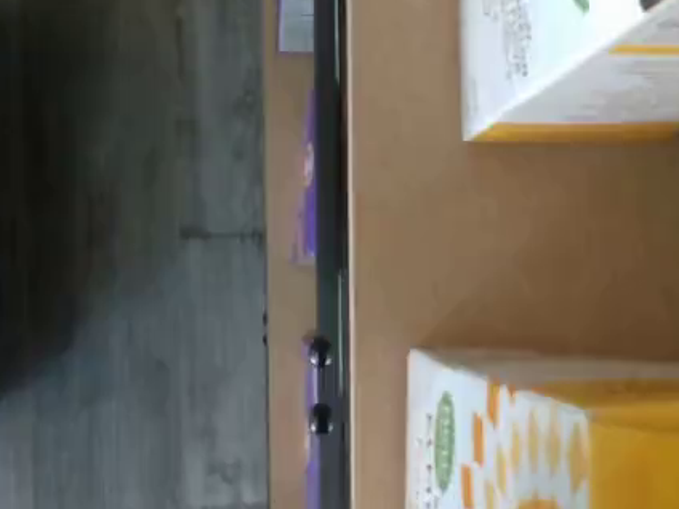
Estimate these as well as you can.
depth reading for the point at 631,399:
121 mm.
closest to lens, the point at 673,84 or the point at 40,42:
The point at 673,84.
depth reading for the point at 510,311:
250 mm.
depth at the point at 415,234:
249 mm.
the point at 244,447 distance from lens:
954 mm.
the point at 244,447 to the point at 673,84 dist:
817 mm.
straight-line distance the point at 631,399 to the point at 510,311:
130 mm.
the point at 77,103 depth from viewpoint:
956 mm.
